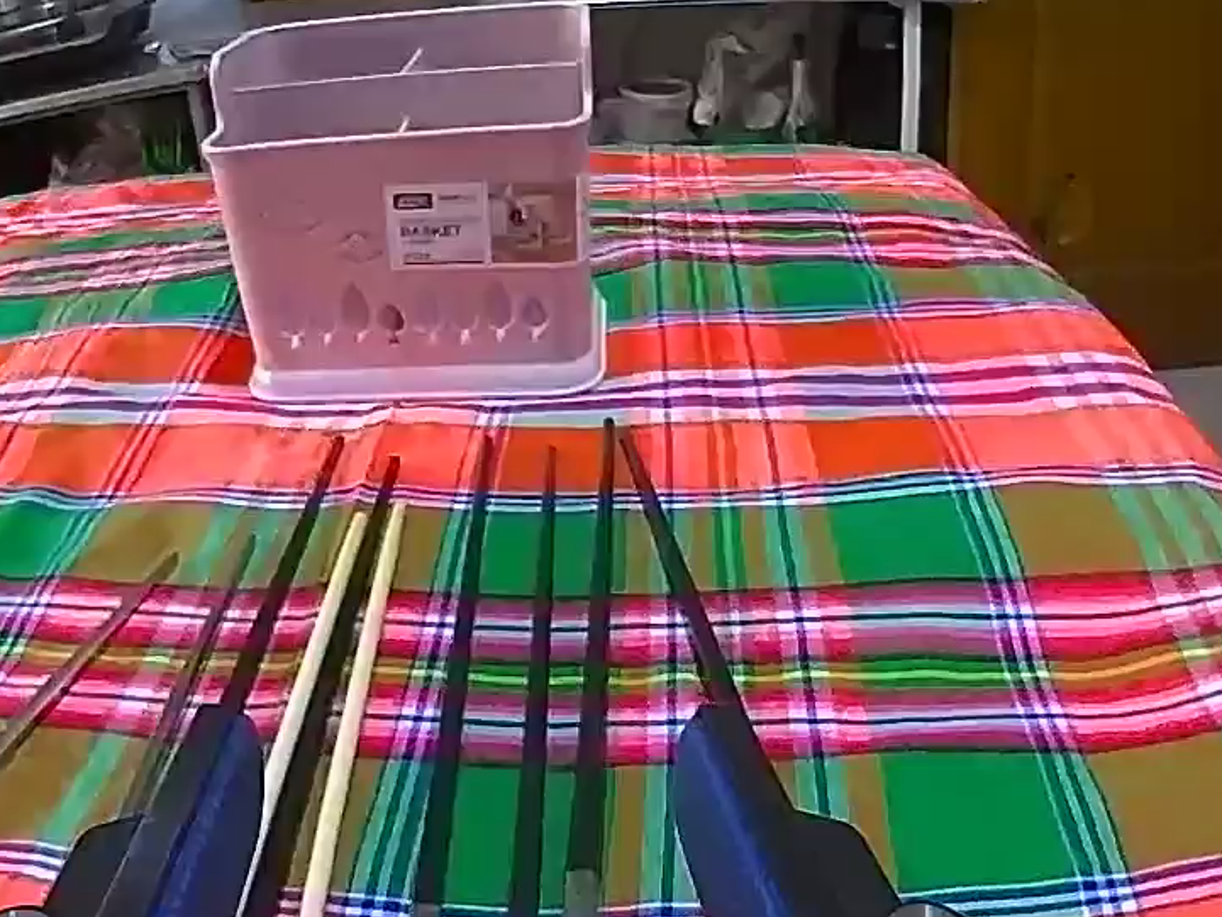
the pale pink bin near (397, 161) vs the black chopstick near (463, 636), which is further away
The pale pink bin
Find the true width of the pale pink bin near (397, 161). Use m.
0.139 m
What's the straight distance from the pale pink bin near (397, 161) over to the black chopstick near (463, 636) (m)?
0.177 m
